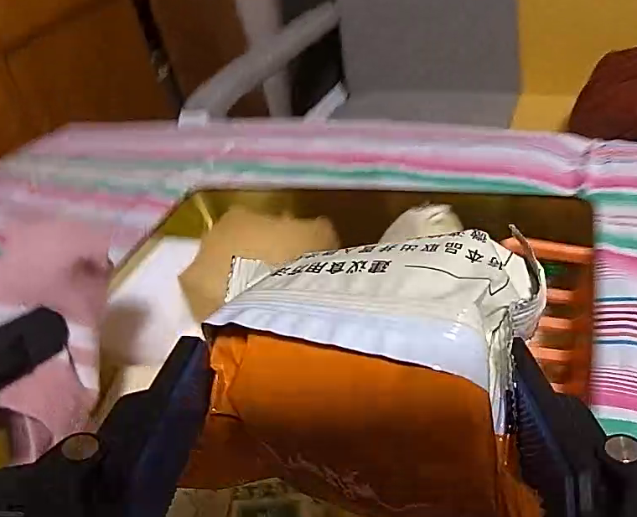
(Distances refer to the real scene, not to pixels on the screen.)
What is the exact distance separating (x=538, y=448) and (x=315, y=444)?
1.63 inches

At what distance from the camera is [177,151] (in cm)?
54.8

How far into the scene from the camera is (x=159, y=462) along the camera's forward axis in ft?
0.262

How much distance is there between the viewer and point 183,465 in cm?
9.0

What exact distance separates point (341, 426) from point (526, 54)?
872 mm

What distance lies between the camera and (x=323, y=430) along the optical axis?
94 mm

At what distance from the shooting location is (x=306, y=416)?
0.095m

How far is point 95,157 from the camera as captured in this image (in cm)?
61.6

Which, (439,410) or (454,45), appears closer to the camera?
(439,410)

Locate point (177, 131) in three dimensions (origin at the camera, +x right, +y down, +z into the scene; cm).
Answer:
(-17.4, -15.2, 59.8)

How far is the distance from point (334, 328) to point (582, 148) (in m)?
0.349

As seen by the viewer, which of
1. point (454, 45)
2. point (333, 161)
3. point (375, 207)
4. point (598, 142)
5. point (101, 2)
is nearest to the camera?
point (375, 207)

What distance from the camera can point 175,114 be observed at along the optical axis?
124.6cm

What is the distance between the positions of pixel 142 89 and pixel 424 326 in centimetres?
120.8

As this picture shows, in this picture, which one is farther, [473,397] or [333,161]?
[333,161]

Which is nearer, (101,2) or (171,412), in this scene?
(171,412)

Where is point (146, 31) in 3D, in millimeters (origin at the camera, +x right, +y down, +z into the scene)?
(-427, -539, 1114)

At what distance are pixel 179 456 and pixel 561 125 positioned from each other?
79.4cm

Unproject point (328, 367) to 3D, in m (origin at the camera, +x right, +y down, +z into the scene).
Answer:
(0.002, 0.020, 0.095)

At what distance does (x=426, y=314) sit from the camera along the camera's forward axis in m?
0.094

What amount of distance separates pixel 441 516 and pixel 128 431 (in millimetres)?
58

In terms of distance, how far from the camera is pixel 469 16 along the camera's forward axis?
81.0 cm

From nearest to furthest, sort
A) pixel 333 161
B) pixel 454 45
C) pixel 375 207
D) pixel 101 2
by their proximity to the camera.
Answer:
pixel 375 207, pixel 333 161, pixel 454 45, pixel 101 2
